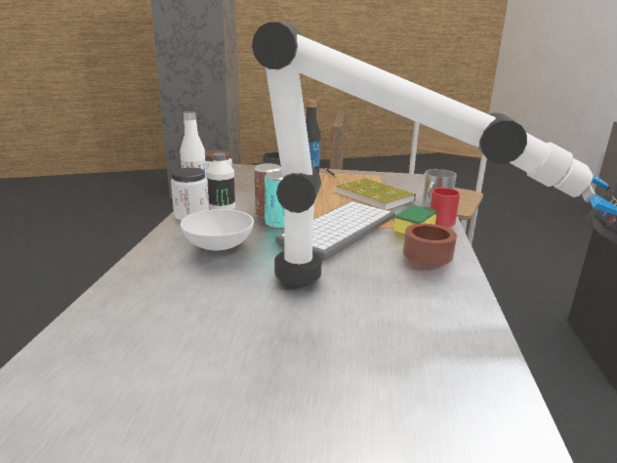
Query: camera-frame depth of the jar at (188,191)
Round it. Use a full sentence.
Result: In camera coordinates, the jar at (188,191) has a depth of 1.08 m.
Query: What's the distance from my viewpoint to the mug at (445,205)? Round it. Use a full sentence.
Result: From the lens, the mug at (445,205) is about 1.11 m away.
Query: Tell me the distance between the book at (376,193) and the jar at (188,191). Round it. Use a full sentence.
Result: The distance from the book at (376,193) to the jar at (188,191) is 0.49 m.
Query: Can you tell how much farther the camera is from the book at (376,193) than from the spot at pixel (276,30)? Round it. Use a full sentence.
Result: In this image, the book at (376,193) is behind the spot at pixel (276,30) by roughly 0.58 m.
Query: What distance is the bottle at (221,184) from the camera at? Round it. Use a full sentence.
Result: In this image, the depth of the bottle at (221,184) is roughly 1.16 m.
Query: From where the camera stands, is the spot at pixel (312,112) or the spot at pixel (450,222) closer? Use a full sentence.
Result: Between the spot at pixel (312,112) and the spot at pixel (450,222), the lens is nearest to the spot at pixel (450,222).
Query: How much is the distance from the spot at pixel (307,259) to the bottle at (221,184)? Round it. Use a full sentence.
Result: The straight-line distance between the spot at pixel (307,259) and the bottle at (221,184) is 0.40 m.
